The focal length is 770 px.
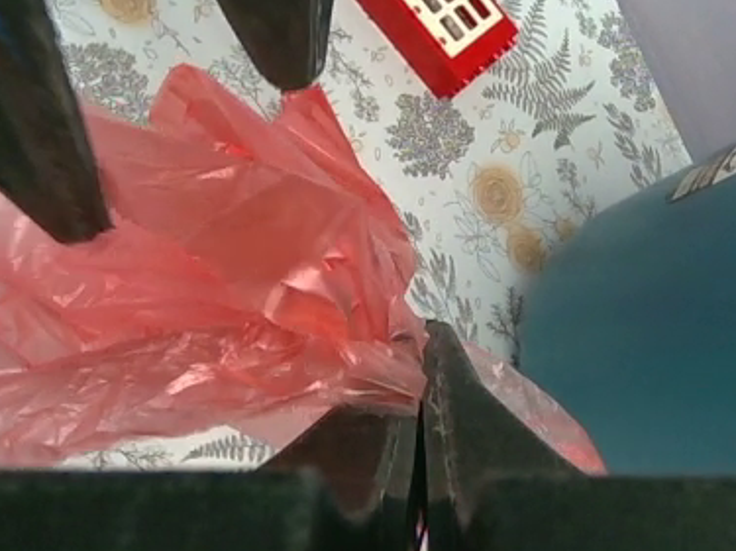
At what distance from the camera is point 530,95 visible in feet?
1.733

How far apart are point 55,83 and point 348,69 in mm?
393

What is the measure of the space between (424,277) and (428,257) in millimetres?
13

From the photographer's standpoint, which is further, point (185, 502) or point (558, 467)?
point (558, 467)

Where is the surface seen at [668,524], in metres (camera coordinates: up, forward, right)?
(-0.011, 0.032, 0.013)

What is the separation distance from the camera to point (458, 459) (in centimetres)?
8.3

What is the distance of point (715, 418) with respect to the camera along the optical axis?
307 millimetres

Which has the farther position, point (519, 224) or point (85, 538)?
point (519, 224)

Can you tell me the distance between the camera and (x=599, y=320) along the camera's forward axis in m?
0.380

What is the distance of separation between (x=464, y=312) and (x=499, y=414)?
0.381 metres

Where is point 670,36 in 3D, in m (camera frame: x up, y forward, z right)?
(0.184, 0.566, 0.232)

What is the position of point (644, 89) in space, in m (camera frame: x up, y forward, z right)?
(0.143, 0.571, 0.212)

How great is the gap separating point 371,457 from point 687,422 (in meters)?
0.279

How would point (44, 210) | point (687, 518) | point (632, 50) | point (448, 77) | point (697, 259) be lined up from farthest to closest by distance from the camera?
1. point (632, 50)
2. point (448, 77)
3. point (697, 259)
4. point (44, 210)
5. point (687, 518)

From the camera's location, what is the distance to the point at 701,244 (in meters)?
0.317

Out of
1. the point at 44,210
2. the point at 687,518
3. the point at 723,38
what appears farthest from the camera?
the point at 723,38

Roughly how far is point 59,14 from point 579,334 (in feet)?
1.066

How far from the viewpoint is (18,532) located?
3.4 cm

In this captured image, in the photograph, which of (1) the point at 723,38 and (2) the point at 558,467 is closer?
(2) the point at 558,467

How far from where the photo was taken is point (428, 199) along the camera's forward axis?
1.584 ft

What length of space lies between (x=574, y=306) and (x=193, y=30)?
266 mm

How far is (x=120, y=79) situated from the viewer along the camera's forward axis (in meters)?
0.425

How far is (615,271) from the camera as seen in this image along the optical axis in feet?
1.242
